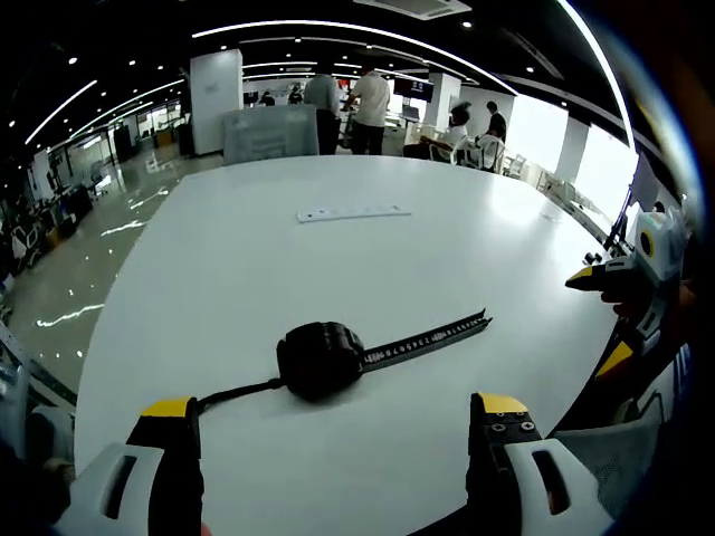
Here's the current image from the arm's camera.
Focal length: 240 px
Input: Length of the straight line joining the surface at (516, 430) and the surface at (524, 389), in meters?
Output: Around 0.283 m.
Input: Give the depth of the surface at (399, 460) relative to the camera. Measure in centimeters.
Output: Around 19.2 cm.
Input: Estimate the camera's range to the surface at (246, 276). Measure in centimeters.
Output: Around 36.8 cm.
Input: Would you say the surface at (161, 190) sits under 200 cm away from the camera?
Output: No.
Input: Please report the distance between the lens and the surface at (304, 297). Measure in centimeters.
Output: Around 34.7 cm.
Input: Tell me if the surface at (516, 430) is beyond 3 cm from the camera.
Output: Yes.
